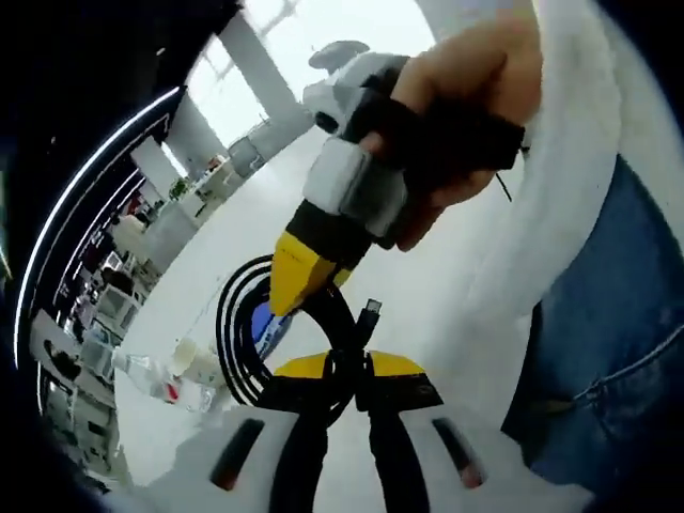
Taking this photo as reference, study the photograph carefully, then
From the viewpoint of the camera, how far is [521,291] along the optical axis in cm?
20.1

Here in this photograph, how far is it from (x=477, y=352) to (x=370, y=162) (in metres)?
0.211

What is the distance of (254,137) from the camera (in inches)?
112.26

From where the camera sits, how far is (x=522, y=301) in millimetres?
195

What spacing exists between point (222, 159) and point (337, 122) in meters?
3.874

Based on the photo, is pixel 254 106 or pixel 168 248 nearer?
pixel 168 248

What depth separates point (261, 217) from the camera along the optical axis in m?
0.622

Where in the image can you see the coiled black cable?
(255, 331)

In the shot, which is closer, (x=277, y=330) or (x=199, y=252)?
(x=277, y=330)

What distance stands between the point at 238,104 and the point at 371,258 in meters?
3.803

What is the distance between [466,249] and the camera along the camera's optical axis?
276mm

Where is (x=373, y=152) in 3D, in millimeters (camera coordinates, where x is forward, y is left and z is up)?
(91, -11, 44)

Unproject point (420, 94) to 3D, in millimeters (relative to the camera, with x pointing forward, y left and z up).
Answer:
(83, -34, 75)

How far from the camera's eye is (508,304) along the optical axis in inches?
7.99

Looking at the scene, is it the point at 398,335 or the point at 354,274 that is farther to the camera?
the point at 354,274

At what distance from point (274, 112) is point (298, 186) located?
269.2 cm

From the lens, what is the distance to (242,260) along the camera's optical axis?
0.501 metres

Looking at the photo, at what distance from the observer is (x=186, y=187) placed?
2.827m
